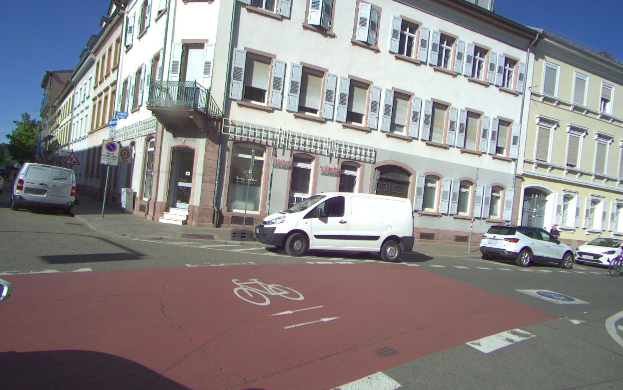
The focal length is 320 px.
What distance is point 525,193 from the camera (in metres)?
21.7

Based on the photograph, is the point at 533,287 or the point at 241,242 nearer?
the point at 533,287

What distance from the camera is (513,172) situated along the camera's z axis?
1870 cm

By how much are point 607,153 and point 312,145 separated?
21.3m

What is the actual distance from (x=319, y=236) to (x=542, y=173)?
57.9 ft

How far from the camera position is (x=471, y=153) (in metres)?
17.5

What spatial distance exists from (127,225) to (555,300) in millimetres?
13038

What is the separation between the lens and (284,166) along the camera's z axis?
13911mm

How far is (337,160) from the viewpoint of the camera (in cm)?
1477

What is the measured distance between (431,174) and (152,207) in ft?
43.7

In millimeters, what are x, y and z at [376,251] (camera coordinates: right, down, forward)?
(1903, 1363, 9525)

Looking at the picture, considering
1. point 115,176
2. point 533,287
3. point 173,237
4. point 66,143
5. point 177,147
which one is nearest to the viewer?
point 533,287

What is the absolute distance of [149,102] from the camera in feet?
48.0

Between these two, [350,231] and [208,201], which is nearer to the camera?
[350,231]

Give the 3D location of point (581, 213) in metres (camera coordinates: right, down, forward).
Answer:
(17.63, 0.63, 20.98)

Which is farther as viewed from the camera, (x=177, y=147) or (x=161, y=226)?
(x=177, y=147)

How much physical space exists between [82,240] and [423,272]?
884cm

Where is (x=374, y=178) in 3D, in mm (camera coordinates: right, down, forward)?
(2451, -979, 12814)

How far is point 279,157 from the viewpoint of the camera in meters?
13.8

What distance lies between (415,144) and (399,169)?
1.43 meters

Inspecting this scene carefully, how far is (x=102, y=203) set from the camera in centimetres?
2078

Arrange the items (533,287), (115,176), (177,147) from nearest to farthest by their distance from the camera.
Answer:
(533,287)
(177,147)
(115,176)

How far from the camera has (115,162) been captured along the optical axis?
41.8ft
